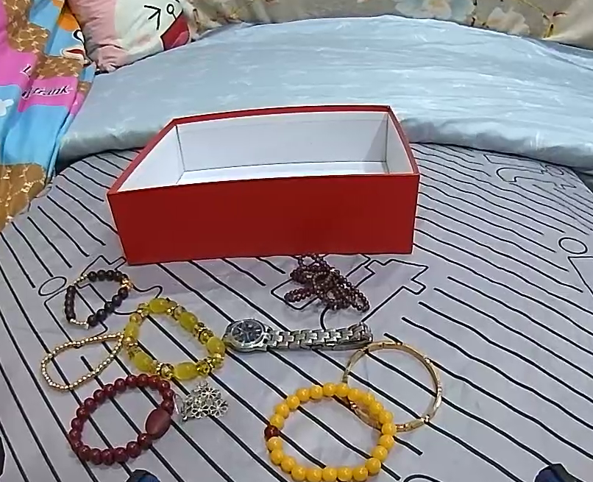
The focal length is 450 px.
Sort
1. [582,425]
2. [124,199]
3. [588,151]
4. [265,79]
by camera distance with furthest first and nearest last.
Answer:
[265,79] → [588,151] → [124,199] → [582,425]

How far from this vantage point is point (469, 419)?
0.21 meters

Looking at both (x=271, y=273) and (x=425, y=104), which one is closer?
(x=271, y=273)

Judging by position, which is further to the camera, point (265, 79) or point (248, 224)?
point (265, 79)

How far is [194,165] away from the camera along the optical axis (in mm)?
499

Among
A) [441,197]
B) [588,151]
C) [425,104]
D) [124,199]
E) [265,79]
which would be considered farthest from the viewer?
[265,79]

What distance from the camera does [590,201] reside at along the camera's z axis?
0.43 meters

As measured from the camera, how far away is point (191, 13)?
1.20 m

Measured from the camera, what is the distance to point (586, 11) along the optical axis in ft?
3.15

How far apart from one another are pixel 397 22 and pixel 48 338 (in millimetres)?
1134

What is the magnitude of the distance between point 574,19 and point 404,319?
1.21 meters

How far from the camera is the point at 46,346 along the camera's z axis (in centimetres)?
28.8

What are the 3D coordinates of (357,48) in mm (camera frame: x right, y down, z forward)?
(117, -418, 915)

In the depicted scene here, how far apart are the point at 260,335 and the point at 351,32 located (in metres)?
1.00

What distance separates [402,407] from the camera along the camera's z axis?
0.23 m

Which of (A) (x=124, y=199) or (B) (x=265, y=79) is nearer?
(A) (x=124, y=199)

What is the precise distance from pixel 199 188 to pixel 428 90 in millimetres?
451

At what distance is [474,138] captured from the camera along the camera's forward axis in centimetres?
50.6

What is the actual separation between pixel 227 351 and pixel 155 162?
0.749ft

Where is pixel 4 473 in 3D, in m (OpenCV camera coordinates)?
(-0.179, 0.121, 0.203)

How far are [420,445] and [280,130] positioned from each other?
356 mm

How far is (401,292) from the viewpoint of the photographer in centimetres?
30.3

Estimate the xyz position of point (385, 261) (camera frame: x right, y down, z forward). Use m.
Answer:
(0.066, 0.015, 0.334)
